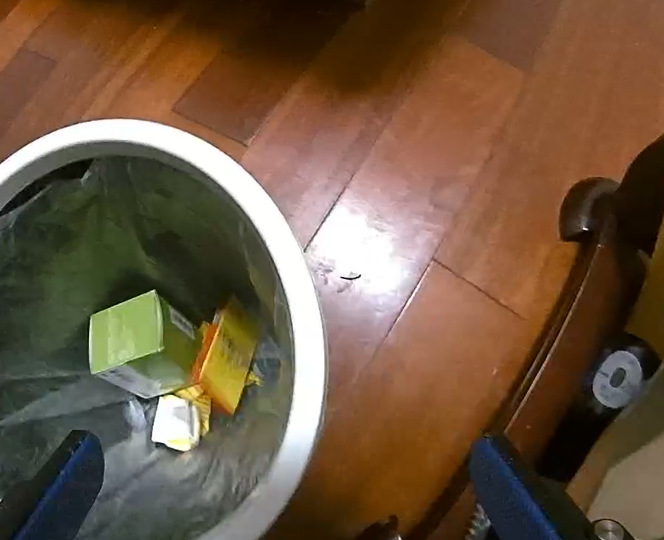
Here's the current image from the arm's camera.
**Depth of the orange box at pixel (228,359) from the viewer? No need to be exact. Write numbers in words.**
Forty centimetres.

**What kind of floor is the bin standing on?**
A shiny reddish-brown wood floor

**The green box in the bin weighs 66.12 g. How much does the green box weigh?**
66.12 g

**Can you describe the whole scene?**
A round bin with a white rim and a plastic liner stands on a shiny reddish-brown wood floor, holding a green box, a yellow and orange box and a small white and yellow wrapper. A piece of dark wooden furniture is on the right, near a black object with a pale round end. Two dark blue gripper fingers reach in from the bottom of the view.

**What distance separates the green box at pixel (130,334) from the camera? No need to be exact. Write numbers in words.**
Thirty-three centimetres.

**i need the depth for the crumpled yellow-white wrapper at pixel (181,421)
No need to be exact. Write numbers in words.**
Thirty-nine centimetres.

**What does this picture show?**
It shows a lined trash bin with a few discarded boxes and wrappers in it, standing on a wooden floor beside some dark wooden furniture.

